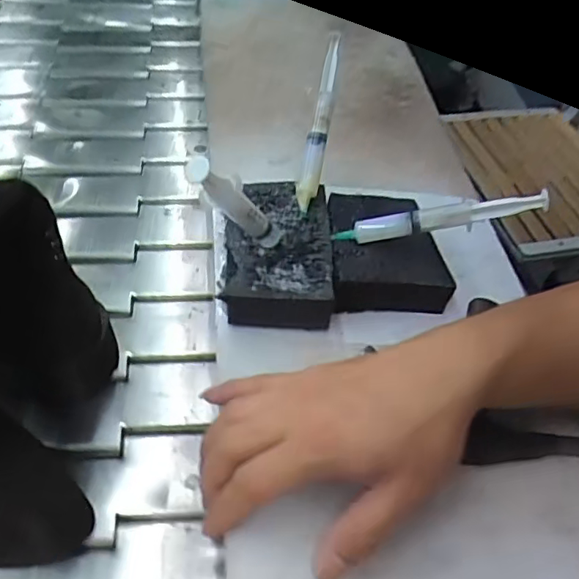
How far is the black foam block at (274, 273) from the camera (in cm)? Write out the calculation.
Opposite edges: (282, 181), (282, 328)
True span: about 11.3 cm
Span in the image = 328 - 181 = 147 px
Focal length: about 550 px
Depth = focal length * true span / span in the image = 550 * 11.3 / 147 = 42.3 cm
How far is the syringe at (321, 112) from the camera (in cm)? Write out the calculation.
Opposite edges: (341, 35), (302, 211)
True span: about 14.3 cm
Span in the image = sqrt((341 - 302)^2 + (211 - 35)^2) = 180 px
Depth = focal length * true span / span in the image = 550 * 14.3 / 180 = 43.7 cm
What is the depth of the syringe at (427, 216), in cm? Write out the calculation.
Opposite edges: (330, 238), (549, 197)
True span: about 16.2 cm
Span in the image = sqrt((549 - 330)^2 + (238 - 197)^2) = 223 px
Depth = focal length * true span / span in the image = 550 * 16.2 / 223 = 40.0 cm
